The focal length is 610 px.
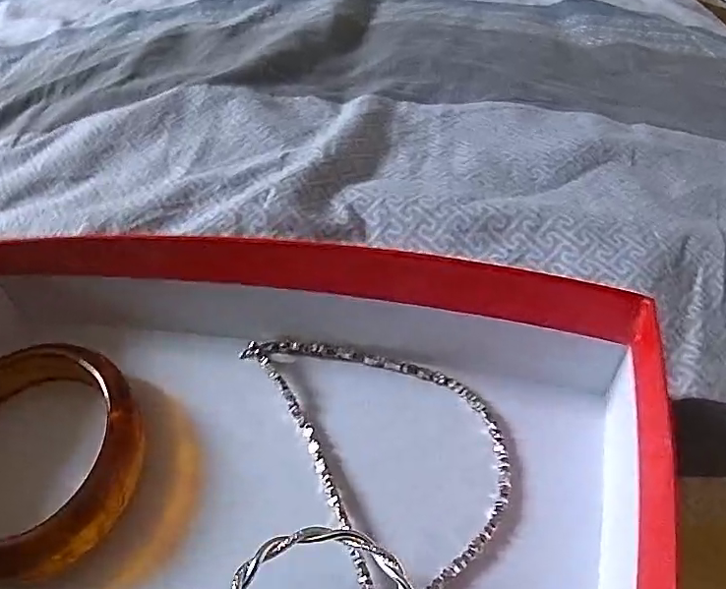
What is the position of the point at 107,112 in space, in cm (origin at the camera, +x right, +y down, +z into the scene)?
(-13.1, -10.4, 29.6)

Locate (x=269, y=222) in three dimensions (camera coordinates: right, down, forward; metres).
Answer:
(-0.032, -0.026, 0.211)

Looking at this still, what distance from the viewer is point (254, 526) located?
13.6 centimetres

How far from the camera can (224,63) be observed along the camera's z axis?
0.346 m

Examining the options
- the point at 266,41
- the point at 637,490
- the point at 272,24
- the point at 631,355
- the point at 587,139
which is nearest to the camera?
the point at 637,490

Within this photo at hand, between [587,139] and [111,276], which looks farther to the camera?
[587,139]

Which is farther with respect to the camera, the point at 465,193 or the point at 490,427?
the point at 465,193

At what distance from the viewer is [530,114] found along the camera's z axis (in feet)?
0.922

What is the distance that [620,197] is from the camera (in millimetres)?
224

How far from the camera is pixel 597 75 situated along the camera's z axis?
33.5 centimetres

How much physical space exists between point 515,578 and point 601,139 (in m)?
0.211

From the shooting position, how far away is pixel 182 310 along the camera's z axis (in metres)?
0.176

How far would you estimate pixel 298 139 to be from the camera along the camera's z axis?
0.260 m

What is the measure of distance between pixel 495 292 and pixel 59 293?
13.4 centimetres

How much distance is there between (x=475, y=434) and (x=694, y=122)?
0.810 feet

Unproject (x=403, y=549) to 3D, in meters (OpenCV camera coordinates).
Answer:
(0.010, 0.058, 0.130)

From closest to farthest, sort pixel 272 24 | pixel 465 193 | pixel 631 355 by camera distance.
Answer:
pixel 631 355, pixel 465 193, pixel 272 24

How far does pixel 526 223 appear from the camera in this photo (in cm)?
20.8

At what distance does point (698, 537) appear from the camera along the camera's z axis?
0.402ft

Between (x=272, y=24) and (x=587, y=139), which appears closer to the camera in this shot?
(x=587, y=139)

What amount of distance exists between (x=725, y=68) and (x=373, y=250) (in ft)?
1.260

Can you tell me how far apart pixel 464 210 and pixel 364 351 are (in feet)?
0.244

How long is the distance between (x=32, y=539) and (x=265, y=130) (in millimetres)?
198
